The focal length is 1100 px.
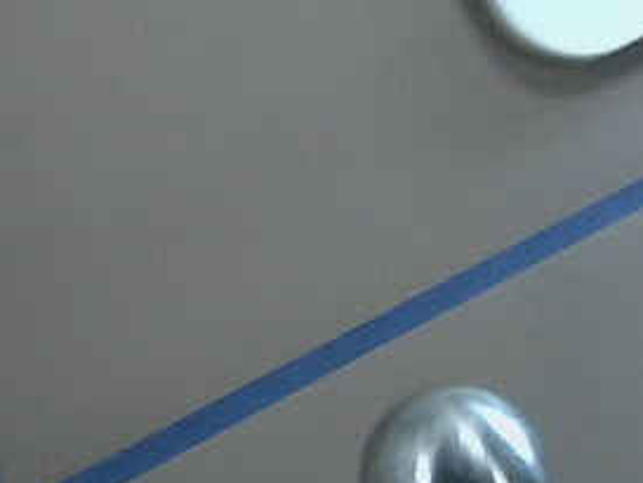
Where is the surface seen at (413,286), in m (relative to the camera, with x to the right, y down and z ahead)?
(0.032, 0.016, 0.386)

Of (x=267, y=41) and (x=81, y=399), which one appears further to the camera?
(x=267, y=41)

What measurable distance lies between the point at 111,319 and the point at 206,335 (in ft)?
0.10

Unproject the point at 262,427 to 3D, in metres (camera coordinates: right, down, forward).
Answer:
(-0.019, 0.061, 0.366)

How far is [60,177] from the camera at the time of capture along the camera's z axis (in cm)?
37.5

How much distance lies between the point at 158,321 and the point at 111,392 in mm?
27

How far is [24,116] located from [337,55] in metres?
0.11

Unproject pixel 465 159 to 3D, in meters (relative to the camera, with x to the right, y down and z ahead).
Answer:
(0.053, -0.030, 0.402)

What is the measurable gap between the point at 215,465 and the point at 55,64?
148 mm

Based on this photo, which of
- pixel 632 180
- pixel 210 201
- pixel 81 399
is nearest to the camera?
pixel 81 399

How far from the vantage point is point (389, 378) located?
0.38m

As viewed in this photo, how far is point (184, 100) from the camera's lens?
389mm

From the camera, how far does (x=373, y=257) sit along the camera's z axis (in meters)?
0.39

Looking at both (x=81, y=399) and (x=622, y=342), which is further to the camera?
(x=622, y=342)

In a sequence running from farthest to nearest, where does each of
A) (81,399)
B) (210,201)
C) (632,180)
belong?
1. (632,180)
2. (210,201)
3. (81,399)

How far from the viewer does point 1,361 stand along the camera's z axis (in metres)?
0.36

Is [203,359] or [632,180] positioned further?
[632,180]

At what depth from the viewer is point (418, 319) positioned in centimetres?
38.3

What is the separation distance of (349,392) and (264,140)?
9.3 centimetres

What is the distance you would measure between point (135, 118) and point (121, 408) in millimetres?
99

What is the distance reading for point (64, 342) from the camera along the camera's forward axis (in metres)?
0.36

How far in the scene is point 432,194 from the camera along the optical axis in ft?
1.30

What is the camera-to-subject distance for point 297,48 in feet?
1.32
